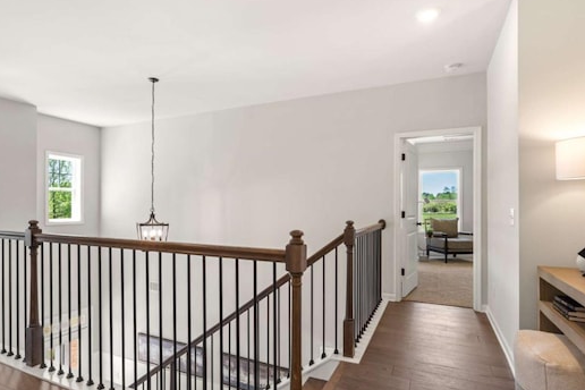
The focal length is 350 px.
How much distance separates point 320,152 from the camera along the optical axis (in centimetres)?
472

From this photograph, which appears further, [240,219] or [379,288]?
[240,219]

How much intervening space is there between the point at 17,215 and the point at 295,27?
15.2 feet

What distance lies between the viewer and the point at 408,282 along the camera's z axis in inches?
181

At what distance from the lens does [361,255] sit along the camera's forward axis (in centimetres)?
345

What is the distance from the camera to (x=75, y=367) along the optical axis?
632cm

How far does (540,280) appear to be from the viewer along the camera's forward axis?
91.4 inches

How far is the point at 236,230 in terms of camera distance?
208 inches

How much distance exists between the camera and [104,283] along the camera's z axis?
20.7 feet

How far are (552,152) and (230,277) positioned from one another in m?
4.25

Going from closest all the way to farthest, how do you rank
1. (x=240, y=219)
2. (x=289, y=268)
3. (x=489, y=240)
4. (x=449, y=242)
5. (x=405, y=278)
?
(x=289, y=268)
(x=489, y=240)
(x=405, y=278)
(x=240, y=219)
(x=449, y=242)

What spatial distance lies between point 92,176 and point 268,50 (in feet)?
15.5

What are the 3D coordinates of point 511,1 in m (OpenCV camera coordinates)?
(1.56, -1.38, 2.64)

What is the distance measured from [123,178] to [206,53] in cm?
384

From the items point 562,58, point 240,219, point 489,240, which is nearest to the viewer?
point 562,58

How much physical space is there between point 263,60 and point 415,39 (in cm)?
144

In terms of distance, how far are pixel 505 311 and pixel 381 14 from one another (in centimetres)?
254

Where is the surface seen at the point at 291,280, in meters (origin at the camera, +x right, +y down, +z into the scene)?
(-0.01, 0.41, 1.66)

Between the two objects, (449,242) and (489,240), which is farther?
(449,242)

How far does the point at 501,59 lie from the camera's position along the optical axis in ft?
10.1

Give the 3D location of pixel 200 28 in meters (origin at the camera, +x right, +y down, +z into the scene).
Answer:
(-0.78, -1.38, 2.96)

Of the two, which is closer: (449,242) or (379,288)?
(379,288)

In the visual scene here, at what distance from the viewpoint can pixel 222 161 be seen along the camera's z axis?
5.45 meters
